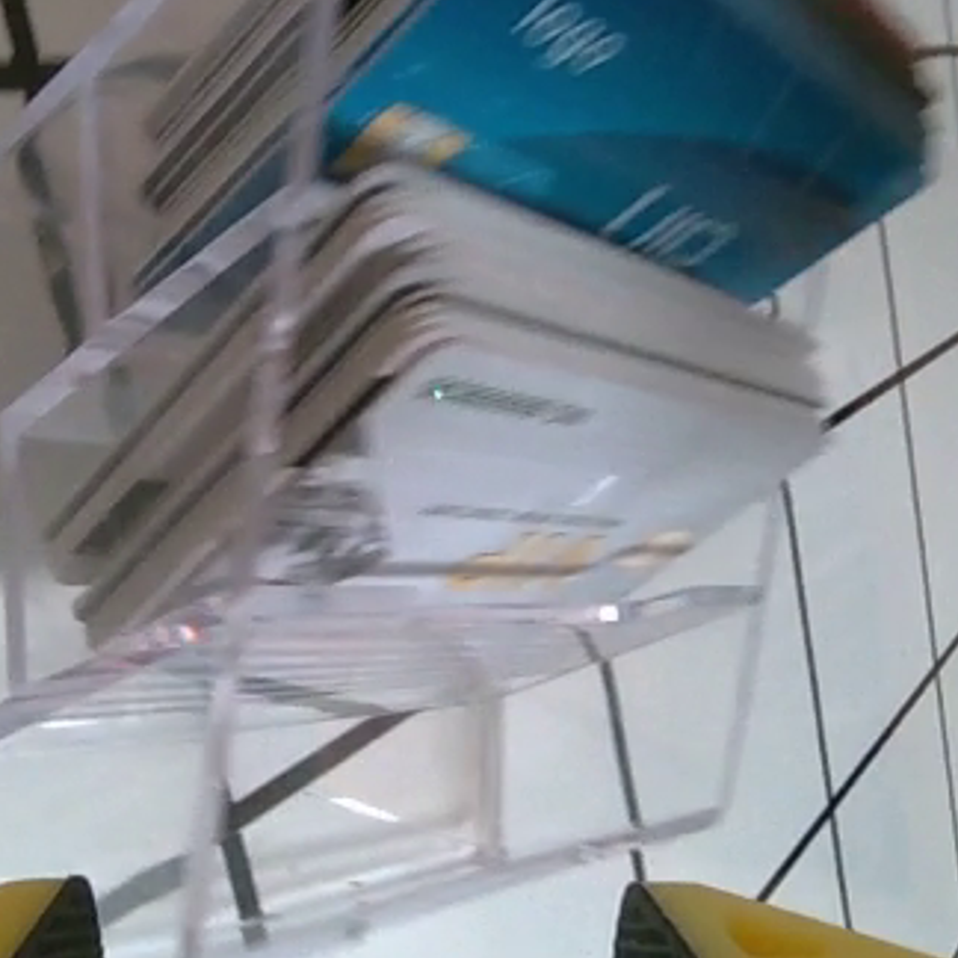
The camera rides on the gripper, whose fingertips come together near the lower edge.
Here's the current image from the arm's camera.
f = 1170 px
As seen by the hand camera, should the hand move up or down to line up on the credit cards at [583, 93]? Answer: Nudge it up.
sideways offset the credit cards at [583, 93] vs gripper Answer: Something like 0.020 m right.
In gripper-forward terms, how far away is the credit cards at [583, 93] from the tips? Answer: Approximately 0.041 m.
